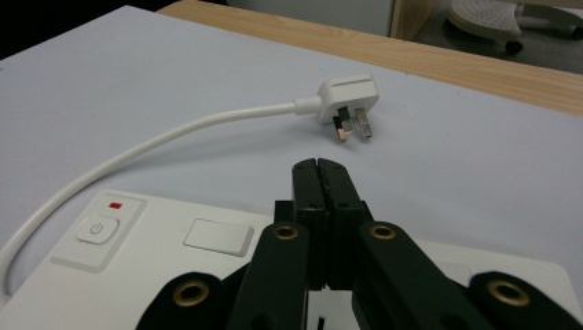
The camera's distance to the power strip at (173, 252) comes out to 12.8 cm.
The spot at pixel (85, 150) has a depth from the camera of 21.8 cm.
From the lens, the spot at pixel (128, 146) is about 21.6 cm away.
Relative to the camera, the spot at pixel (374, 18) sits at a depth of 126.9 cm.
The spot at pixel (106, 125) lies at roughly 23.6 cm from the camera.
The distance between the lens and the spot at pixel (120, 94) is 26.6 cm.
